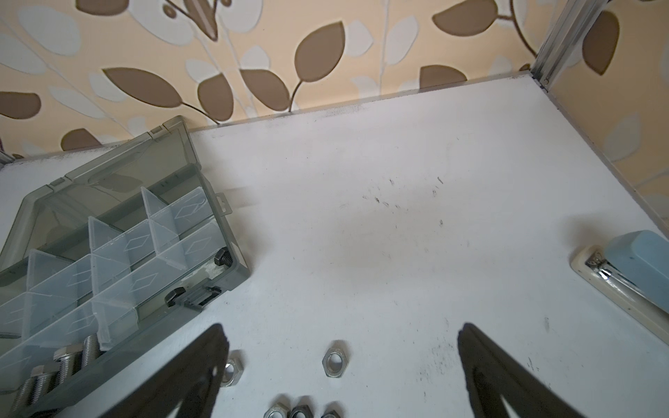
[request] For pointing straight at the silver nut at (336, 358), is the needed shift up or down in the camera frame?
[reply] down
